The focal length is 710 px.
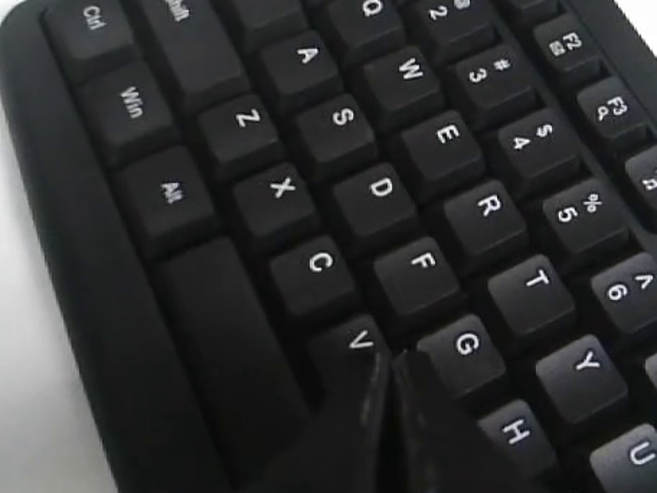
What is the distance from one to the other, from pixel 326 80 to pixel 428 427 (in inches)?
3.82

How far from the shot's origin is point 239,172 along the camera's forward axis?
15.8cm

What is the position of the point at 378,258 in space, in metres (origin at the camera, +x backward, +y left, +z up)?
(-0.148, -0.010, -0.003)

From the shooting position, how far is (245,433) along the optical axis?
139 millimetres

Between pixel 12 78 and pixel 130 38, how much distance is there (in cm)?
2.9

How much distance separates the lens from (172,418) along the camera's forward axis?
14.2 centimetres

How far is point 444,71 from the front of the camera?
0.165 meters

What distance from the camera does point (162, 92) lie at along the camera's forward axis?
0.544ft

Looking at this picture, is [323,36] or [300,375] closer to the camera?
[300,375]

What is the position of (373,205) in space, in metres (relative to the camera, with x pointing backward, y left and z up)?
(-0.152, -0.010, 0.009)

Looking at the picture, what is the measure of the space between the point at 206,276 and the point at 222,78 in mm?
47

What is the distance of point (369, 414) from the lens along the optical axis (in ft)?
0.304

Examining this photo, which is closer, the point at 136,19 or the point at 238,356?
the point at 238,356

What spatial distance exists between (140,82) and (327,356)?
0.252 feet

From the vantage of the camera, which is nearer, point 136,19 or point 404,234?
point 404,234

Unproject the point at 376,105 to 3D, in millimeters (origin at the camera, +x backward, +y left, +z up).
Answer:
(-161, -11, 32)

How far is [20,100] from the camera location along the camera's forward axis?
0.170 m

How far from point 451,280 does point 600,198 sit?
1.48 inches

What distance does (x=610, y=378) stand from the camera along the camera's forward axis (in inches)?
5.40

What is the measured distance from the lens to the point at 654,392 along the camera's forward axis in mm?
136

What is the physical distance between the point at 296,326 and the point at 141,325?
3.2 centimetres
